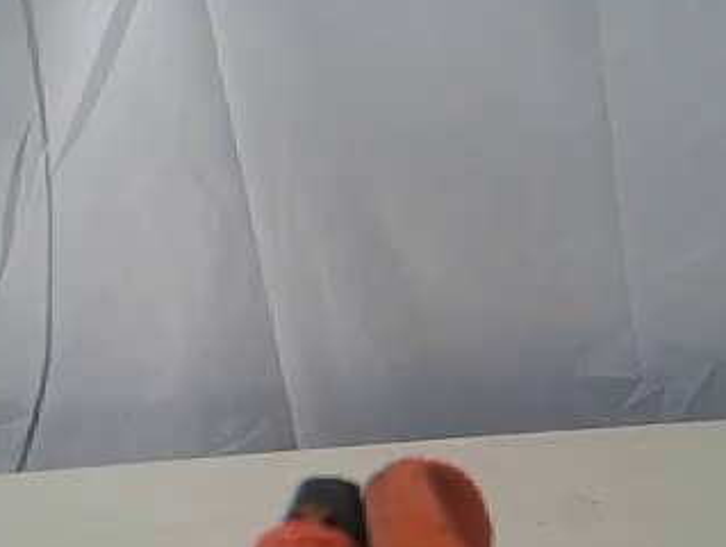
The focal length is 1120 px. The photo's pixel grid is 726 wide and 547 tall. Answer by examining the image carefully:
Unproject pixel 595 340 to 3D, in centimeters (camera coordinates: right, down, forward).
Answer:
(15.1, 4.4, 73.0)

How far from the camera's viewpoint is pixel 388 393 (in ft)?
2.50

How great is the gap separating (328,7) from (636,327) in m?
0.28

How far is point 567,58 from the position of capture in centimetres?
67.0

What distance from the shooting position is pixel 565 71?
67.3 centimetres

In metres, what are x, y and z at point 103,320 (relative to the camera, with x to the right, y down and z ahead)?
(-0.181, 0.033, 0.787)

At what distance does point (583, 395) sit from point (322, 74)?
0.27 m

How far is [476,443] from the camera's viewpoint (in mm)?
704

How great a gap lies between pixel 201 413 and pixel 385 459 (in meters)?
0.15

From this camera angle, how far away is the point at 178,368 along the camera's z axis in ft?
2.58

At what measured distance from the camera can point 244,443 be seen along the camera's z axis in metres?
0.80

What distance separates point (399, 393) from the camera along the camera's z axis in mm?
762

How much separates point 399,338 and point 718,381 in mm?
208

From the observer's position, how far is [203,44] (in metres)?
0.70

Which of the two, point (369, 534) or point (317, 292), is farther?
point (317, 292)

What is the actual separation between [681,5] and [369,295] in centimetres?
26.4

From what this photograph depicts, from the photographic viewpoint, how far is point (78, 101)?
735mm

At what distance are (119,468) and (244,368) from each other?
0.11m

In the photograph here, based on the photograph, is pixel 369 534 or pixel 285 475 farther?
pixel 285 475

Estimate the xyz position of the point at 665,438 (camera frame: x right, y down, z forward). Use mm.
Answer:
(181, 98, 671)

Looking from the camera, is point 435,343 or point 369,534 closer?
point 369,534
